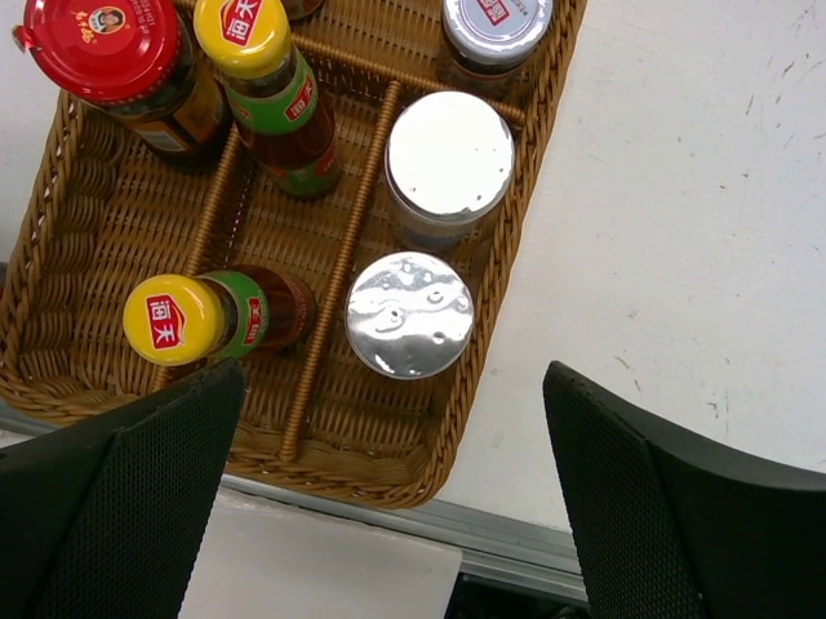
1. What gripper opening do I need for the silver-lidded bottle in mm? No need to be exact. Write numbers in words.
Fifty-seven millimetres.
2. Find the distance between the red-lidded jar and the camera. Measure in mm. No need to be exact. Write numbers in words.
Two hundred twenty-five millimetres.
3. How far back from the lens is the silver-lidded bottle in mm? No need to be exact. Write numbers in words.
Two hundred twenty-three millimetres.
